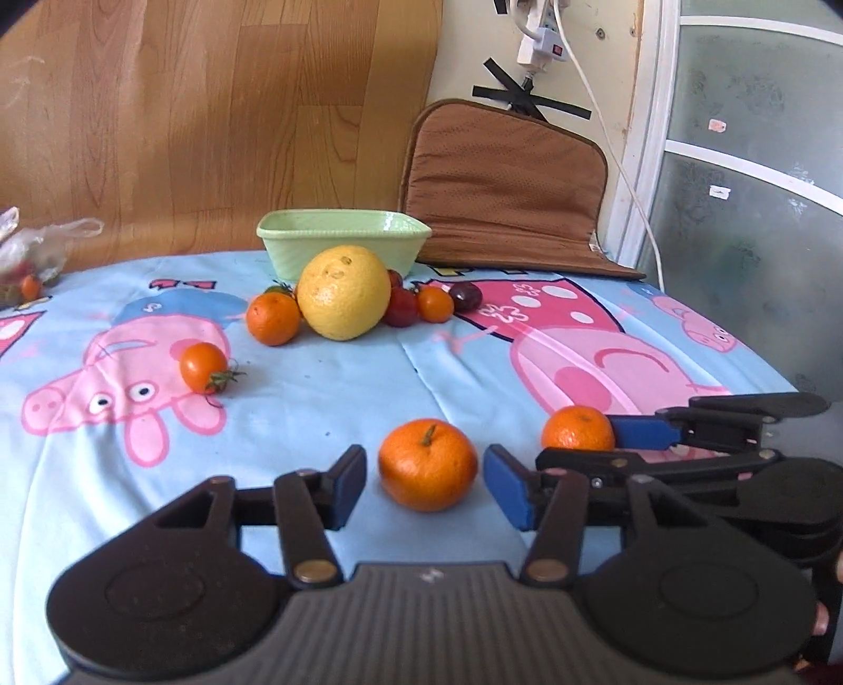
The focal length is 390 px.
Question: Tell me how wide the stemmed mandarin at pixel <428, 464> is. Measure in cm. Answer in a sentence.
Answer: Side to side, the width of the stemmed mandarin at pixel <428, 464> is about 3.8 centimetres.

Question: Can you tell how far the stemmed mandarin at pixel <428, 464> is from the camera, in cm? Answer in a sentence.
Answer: In this image, the depth of the stemmed mandarin at pixel <428, 464> is roughly 14.1 centimetres.

